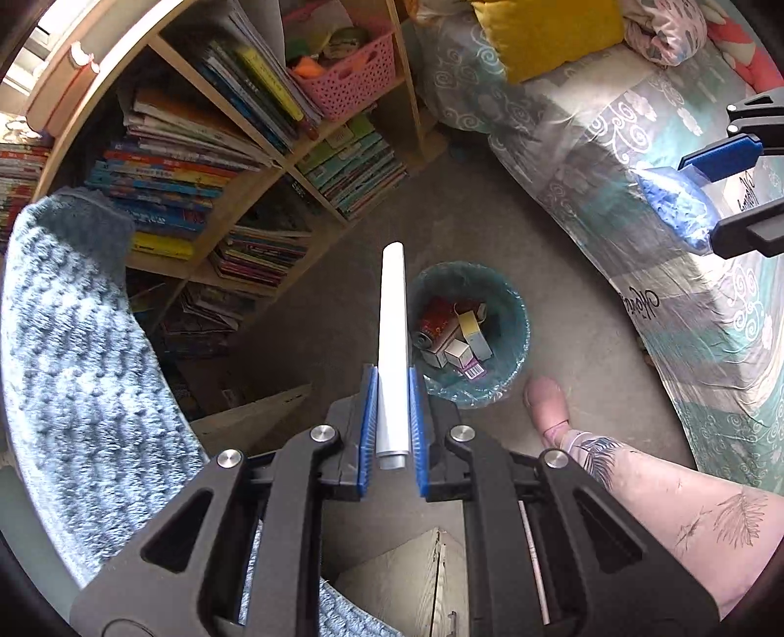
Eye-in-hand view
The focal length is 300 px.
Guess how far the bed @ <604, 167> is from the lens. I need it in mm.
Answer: ~362mm
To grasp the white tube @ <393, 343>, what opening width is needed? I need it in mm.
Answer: ~12mm
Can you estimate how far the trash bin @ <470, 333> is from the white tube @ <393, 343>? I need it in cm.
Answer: ~50.1cm
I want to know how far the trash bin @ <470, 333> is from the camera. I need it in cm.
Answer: ~60.2cm
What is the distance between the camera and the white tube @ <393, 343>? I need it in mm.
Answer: ~129mm
